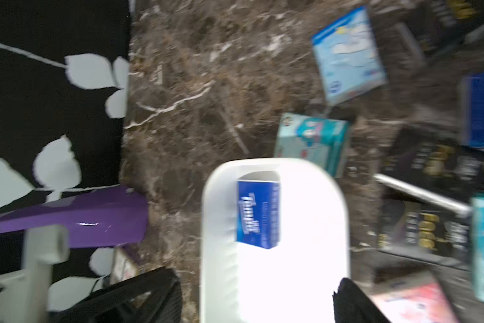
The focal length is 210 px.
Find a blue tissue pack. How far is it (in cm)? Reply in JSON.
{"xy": [345, 50], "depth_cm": 21.5}
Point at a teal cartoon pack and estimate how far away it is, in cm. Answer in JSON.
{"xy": [312, 139], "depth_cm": 22.8}
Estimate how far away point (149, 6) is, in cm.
47.5
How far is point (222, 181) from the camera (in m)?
0.256
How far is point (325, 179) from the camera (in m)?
0.187
